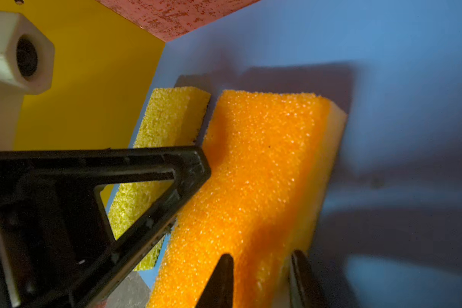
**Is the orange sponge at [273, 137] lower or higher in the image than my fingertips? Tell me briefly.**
In the image, the orange sponge at [273, 137] appears higher than the fingertips.

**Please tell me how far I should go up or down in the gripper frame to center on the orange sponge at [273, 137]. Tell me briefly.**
That's 1.3 inches up, gripper frame.

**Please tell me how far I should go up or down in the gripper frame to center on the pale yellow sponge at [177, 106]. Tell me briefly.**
That's 0.5 inches up, gripper frame.

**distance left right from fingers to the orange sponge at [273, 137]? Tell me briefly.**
Around 0.3 inches right.

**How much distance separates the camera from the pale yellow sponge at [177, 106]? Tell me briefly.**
That's 7.7 inches.

